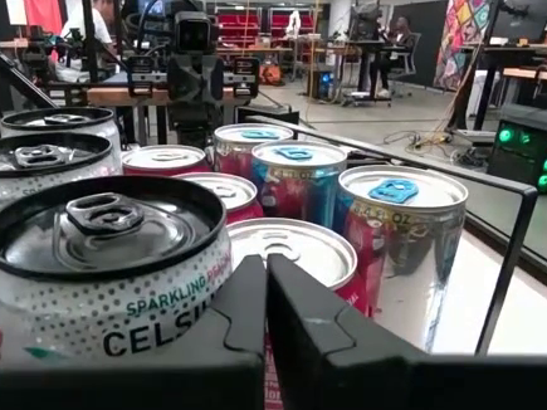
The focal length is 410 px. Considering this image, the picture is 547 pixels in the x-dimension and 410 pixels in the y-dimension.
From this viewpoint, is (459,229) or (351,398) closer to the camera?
(351,398)

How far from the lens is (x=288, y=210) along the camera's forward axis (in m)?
0.214

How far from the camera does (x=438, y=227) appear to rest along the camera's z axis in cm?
16.6

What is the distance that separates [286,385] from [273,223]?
0.086 m

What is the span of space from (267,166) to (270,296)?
0.420ft

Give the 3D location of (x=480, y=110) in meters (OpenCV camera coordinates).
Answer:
(2.028, -0.936, 4.369)

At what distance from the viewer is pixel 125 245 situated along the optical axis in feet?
0.332

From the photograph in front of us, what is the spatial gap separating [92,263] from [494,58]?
4.486 metres

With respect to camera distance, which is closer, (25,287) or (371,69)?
(25,287)

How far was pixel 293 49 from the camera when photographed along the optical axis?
5.314 meters

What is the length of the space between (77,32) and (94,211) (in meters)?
3.220

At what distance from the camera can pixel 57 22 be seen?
4.326 metres

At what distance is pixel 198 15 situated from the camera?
22.43 inches

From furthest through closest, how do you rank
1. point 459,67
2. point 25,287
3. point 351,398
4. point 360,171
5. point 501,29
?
point 459,67, point 501,29, point 360,171, point 25,287, point 351,398

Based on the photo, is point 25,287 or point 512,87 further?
point 512,87

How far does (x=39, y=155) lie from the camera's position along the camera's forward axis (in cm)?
15.0

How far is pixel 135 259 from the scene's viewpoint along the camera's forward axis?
0.097 meters

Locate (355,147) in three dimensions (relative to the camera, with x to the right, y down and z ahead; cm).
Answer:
(4.8, -3.4, 25.8)

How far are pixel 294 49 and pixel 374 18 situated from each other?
1.013 m

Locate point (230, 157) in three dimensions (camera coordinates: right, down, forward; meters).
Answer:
(-0.027, -0.029, 0.256)

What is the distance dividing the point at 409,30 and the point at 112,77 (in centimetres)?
411.9

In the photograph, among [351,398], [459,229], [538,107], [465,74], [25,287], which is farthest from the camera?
[465,74]

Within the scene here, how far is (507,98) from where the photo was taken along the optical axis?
3892mm
